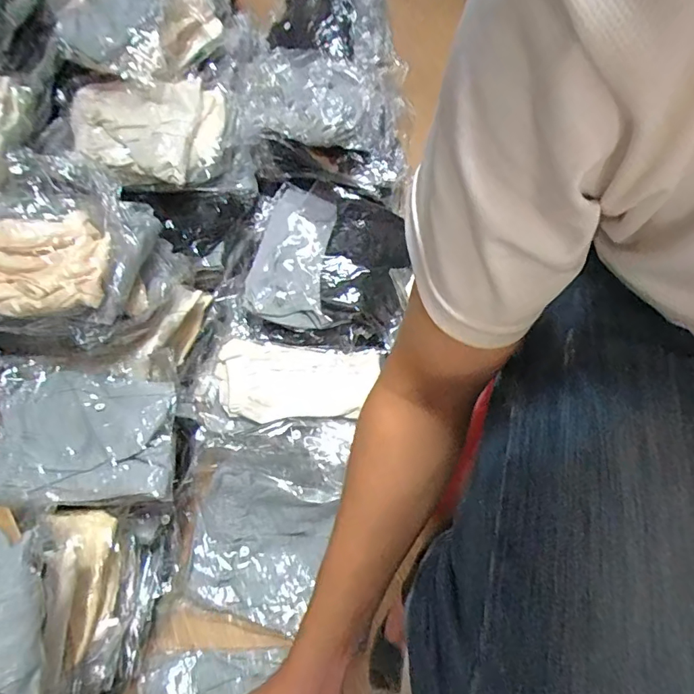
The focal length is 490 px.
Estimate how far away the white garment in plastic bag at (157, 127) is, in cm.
83.9
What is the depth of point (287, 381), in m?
0.726
